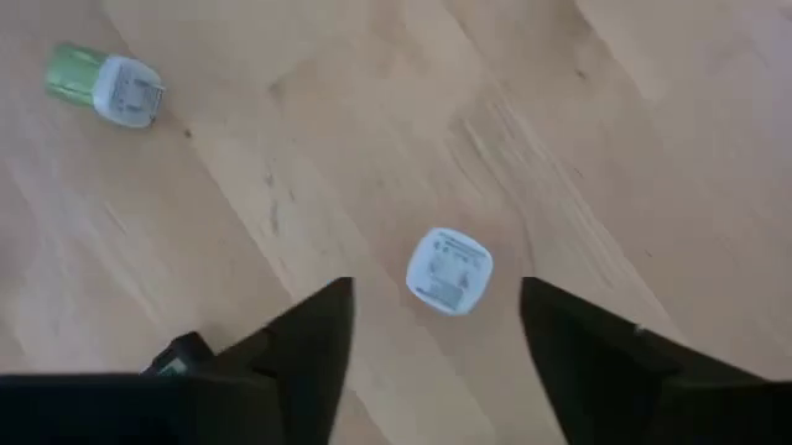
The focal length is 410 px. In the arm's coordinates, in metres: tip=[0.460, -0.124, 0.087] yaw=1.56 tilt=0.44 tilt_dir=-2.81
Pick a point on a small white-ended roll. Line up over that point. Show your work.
Small white-ended roll: pixel (449, 271)
Going straight down, the gripper lands at: (443, 283)
Offset right in the image ~ 0.002 m
Offset up in the image ~ 0.005 m
Image right, in the arm's axes = (cos(yaw), sin(yaw)) = (cos(1.56), sin(1.56)) = (0.011, 1.000)
Image up, in the arm's axes = (-sin(yaw), cos(yaw)) = (-1.000, 0.011)
Move = offset right * image right + offset up * image up = 0.002 * (0.011, 1.000) + 0.005 * (-1.000, 0.011) = (-0.005, 0.002) m
Goal = tip + move = (0.460, -0.124) + (-0.005, 0.002) = (0.455, -0.122) m
Distance to move = sqrt((-0.005)**2 + 0.002**2) = 0.005 m
Lined up before moving (within 0.02 m)? 0.005 < 0.02, so yes
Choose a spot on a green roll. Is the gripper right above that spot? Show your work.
Green roll: pixel (74, 73)
Going straight down, the gripper lands at: (443, 283)
Offset right in the image ~ -0.149 m
Offset up in the image ~ 0.083 m
Image right, in the arm's axes = (cos(yaw), sin(yaw)) = (cos(1.56), sin(1.56)) = (0.011, 1.000)
Image up, in the arm's axes = (-sin(yaw), cos(yaw)) = (-1.000, 0.011)
Move = offset right * image right + offset up * image up = -0.149 * (0.011, 1.000) + 0.083 * (-1.000, 0.011) = (-0.085, -0.148) m
Goal = tip + move = (0.460, -0.124) + (-0.085, -0.148) = (0.375, -0.272) m
Distance to move = sqrt((-0.085)**2 + (-0.148)**2) = 0.171 m
Lined up (within 0.02 m)? 0.171 >= 0.02, so no
